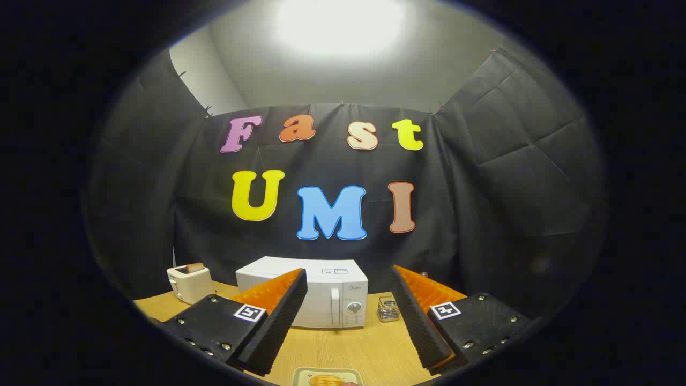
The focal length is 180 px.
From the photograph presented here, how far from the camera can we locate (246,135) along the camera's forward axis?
35.63 inches

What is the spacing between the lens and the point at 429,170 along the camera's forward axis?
90.2 centimetres

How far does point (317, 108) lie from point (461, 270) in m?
1.370

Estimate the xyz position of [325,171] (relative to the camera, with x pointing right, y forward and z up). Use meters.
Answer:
(-0.118, 0.891, 0.170)

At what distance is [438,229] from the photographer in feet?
2.621

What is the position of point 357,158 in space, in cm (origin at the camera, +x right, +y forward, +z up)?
(4.8, 92.2, 25.6)

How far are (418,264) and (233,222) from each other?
986mm

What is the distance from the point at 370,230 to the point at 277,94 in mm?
2283

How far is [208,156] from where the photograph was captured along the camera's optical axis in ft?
2.693

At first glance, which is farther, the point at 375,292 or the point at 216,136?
the point at 216,136

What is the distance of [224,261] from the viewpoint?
0.703m

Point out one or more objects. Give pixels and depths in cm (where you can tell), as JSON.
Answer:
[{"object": "food", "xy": [328, 379]}, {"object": "microwave", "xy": [314, 294], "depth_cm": 40.6}, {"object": "upright handle", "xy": [335, 306], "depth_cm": 40.2}, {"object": "table", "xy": [348, 346]}]

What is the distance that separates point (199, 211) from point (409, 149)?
129.3 centimetres

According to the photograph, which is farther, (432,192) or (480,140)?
(432,192)

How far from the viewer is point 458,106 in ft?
2.394

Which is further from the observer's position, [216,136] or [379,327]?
[216,136]

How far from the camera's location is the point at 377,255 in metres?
0.807

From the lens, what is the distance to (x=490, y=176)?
0.560 m
